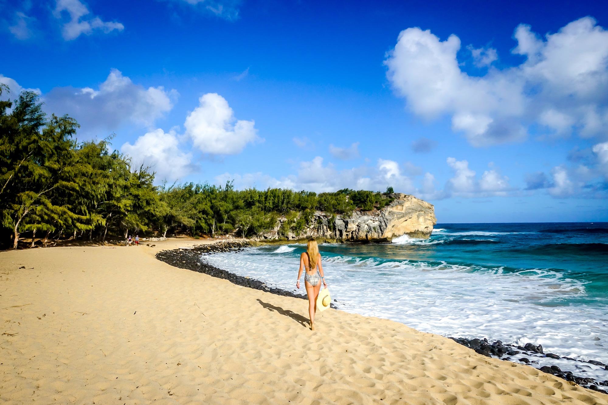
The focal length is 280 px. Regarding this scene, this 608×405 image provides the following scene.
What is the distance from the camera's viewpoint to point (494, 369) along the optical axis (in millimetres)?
4891

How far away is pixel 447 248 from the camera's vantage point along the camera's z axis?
114 feet

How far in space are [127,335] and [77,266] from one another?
1115 cm

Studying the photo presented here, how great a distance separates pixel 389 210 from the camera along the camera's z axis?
51.2m

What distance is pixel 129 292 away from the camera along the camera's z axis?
9.29 metres

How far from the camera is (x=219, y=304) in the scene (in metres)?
8.38

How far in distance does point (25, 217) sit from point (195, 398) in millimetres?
24927

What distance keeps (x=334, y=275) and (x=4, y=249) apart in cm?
2367

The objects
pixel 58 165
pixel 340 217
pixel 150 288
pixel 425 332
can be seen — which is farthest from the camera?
pixel 340 217

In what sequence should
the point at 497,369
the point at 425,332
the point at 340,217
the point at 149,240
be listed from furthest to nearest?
the point at 340,217 > the point at 149,240 > the point at 425,332 > the point at 497,369

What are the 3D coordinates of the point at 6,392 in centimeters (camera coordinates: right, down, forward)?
(-373, 237, 350)

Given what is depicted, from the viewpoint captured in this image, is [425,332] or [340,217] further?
[340,217]

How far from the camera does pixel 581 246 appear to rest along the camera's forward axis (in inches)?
1169

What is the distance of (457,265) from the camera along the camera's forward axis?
62.2 ft

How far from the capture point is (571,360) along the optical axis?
560cm

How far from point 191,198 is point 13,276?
117 ft

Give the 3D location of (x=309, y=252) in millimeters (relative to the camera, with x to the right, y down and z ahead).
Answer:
(138, 1162, 6512)

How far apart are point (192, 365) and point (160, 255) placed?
803 inches

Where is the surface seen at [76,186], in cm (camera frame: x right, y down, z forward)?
(-1711, -119, 2098)

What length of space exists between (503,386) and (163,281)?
11334 mm

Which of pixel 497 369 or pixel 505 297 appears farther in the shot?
pixel 505 297

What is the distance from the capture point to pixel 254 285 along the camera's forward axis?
482 inches

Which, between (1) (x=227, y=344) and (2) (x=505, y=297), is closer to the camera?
(1) (x=227, y=344)
